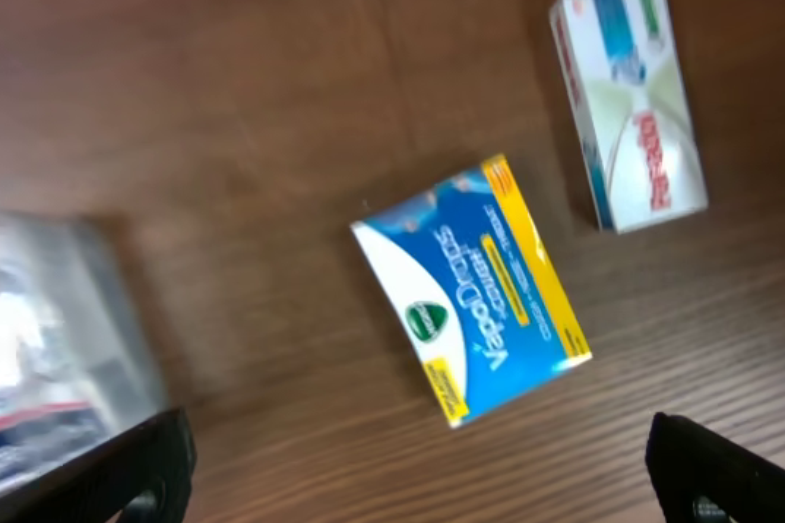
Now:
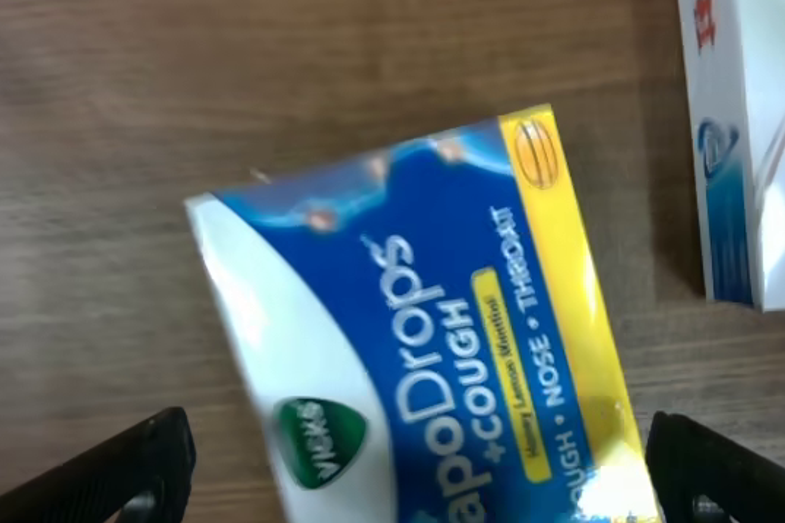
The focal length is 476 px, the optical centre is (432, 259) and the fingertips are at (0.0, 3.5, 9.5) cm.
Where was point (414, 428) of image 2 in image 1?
[467, 309]
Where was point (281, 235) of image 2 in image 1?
[395, 235]
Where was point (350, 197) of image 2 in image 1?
[421, 213]
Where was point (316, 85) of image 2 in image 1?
[384, 156]
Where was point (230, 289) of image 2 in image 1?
[376, 262]
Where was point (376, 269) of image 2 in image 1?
[438, 243]
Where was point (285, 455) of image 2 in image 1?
[413, 330]
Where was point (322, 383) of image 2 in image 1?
[423, 295]
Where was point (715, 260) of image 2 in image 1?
[599, 210]
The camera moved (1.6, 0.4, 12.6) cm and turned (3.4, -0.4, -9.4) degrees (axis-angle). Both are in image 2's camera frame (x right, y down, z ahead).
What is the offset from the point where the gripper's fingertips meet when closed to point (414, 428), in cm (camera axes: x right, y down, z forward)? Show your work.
In image 1: (467, 309)
Lens distortion: small
With the camera's turn undone = (467, 309) rotated by (-3.4, 0.4, 9.4) degrees = (460, 343)
Disparity in y = 343 - 428 = -85 px
Pixels from centre = 343 - 259 = 84 px
Depth = (focal length * move down - pixels from centre * move ahead) / disparity = (476 * 0.4 - 84 * 12.6) / (-85) = (190.4 - 1058.4) / (-85) = -868 / (-85) = 10.2 cm
Right of the camera = (x - centre x) * depth / focal length = (414 - 432) * 10.2 / 476 = -0.4 cm
Down from the camera = (y - centre y) * depth / focal length = (428 - 259) * 10.2 / 476 = 3.6 cm
From the fingertips = (right, down, depth) - fingertips = (-0.4, 3.6, 10.2) - (0.0, 3.5, 9.5) = (-0.4, 0.1, 0.7) cm
Between the fingers? maybe
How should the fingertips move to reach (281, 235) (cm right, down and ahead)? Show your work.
In image 1: (395, 235)
Lens distortion: small
With the camera's turn undone = (395, 235) rotated by (-3.4, 0.4, 9.4) degrees = (400, 258)
Disparity in x = 400 - 281 = 119 px
Pixels from centre = 400 - 432 = -32 px
Depth = (focal length * move right - pixels from centre * move ahead) / disparity = (476 * 1.6 - (-32) * 12.6) / 119 = (761.6 - (-403.2)) / 119 = 1164.8 / 119 = 9.8 cm
Right of the camera = (x - centre x) * depth / focal length = (281 - 432) * 9.8 / 476 = -3.1 cm
Down from the camera = (y - centre y) * depth / focal length = (235 - 259) * 9.8 / 476 = -0.5 cm
From the fingertips = (right, down, depth) - fingertips = (-3.1, -0.5, 9.8) - (0.0, 3.5, 9.5) = (-3.1, -4.0, 0.3) cm
Between the fingers? no
